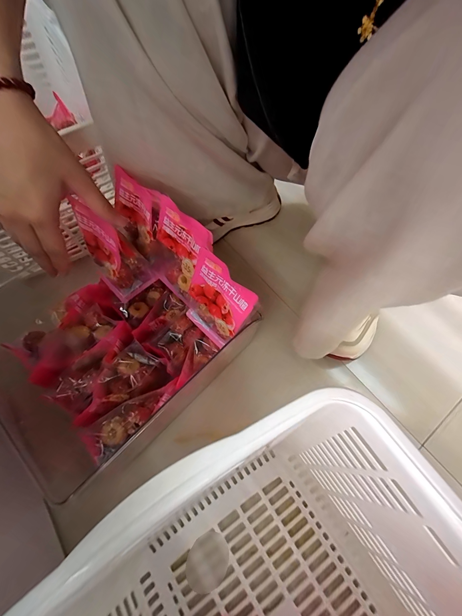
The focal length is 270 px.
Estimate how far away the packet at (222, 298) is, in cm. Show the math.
Endpoints: (197, 257), (254, 310)
Actual span ~ 9.2 cm
Span in the image = sqrt((254 - 197)**2 + (310 - 257)**2) = 78 px
Distance from the camera = focal length * actual span / span in the image = 270 * 9.2 / 78 = 31.8 cm
